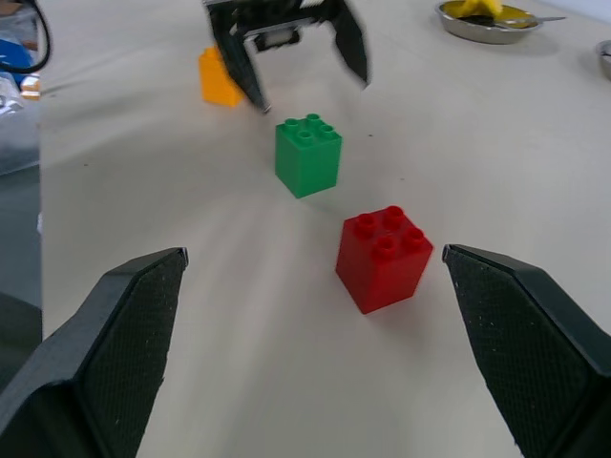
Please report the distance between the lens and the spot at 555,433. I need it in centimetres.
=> 6.2 centimetres
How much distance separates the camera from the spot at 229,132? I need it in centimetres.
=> 30.6 centimetres
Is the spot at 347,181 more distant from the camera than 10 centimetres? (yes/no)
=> yes
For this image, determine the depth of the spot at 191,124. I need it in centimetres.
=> 31.1 centimetres
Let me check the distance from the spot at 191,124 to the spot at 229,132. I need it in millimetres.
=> 34 millimetres
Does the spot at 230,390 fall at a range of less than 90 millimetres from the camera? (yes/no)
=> no
